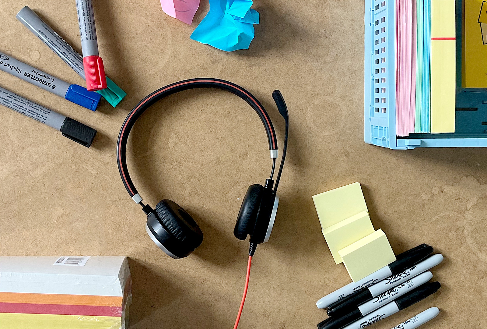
<question>what is distance between the headset headband at [176, 90] and the marker with green cap at [66, 51]
I need it in cm.</question>
<answer>approx. 12.2 centimetres</answer>
<question>At what distance from the camera does the marker with green cap at [66, 51] appear? I need it in cm.</question>
<answer>approx. 44.7 centimetres</answer>
<question>the depth at the black sharpie marker at [384, 285]? I need it in cm.</question>
<answer>approx. 46.8 centimetres</answer>
<question>Distance of the headset headband at [176, 90] from the lens? I need it in cm.</question>
<answer>approx. 44.1 centimetres</answer>
<question>What is the depth value of the black headset at [174, 215]? I need it in cm.</question>
<answer>approx. 41.8 centimetres</answer>
<question>Range to the marker with black cap at [377, 275]? I need it in cm.</question>
<answer>approx. 46.7 centimetres</answer>
